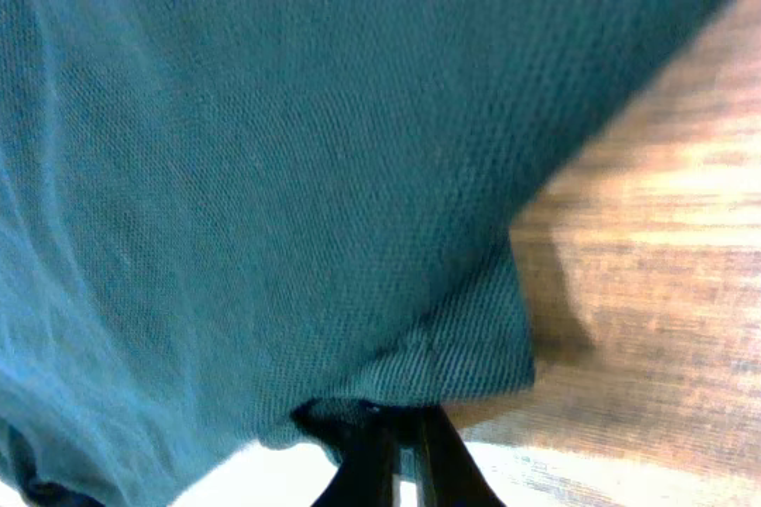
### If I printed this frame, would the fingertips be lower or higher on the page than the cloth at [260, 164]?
lower

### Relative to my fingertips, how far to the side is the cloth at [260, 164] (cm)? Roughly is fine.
left 3

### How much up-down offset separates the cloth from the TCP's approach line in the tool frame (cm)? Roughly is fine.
up 5

